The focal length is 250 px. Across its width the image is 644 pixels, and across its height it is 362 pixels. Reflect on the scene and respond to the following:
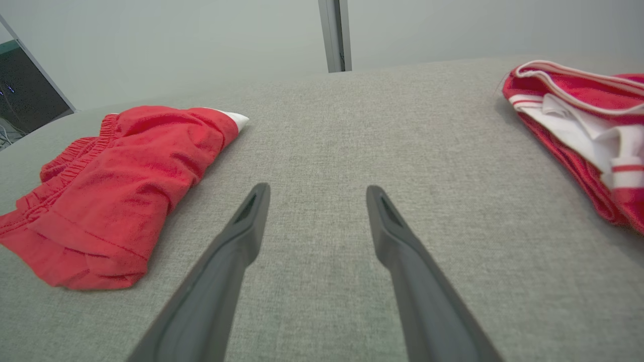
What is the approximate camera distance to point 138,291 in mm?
146

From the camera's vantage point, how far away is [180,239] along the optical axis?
16.8cm

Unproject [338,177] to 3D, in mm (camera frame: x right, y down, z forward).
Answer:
(13, -1, 185)

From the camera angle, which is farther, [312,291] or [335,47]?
[335,47]

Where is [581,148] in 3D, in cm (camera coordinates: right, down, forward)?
(16.6, -1.9, 15.1)

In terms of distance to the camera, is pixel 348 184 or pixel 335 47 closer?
pixel 348 184

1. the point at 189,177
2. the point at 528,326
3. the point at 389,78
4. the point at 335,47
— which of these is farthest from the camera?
the point at 335,47

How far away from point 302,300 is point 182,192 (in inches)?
4.58

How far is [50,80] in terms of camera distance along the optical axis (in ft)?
2.570

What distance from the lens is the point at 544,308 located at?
0.109 metres

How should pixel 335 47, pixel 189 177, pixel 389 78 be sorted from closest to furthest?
1. pixel 189 177
2. pixel 389 78
3. pixel 335 47

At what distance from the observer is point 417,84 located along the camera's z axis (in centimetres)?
28.6

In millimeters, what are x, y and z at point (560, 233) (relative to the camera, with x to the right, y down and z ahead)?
(132, 30, 131)

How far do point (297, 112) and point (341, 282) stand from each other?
195mm

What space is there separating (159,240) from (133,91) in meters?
0.843

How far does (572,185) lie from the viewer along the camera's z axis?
0.494 feet

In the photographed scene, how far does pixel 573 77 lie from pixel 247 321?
28.5 centimetres

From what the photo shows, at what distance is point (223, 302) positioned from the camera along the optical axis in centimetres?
6.4

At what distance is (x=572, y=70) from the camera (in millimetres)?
182

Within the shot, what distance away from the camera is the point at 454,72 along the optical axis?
0.300m

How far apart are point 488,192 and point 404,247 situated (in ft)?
0.380

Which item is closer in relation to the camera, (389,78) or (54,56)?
(389,78)

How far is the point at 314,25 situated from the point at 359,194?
22.39 inches
